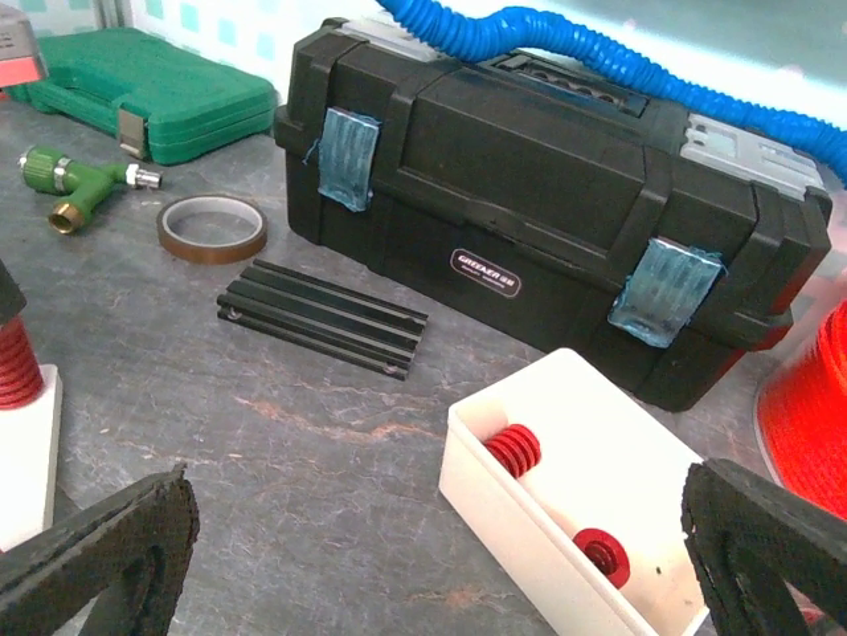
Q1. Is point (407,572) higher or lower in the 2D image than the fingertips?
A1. lower

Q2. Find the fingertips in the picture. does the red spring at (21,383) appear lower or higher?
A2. higher

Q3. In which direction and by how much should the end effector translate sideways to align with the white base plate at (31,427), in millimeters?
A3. 210mm left

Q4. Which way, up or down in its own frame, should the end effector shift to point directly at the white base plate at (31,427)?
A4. down

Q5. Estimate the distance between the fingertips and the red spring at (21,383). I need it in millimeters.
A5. 287mm

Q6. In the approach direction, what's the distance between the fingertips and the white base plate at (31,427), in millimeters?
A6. 159mm

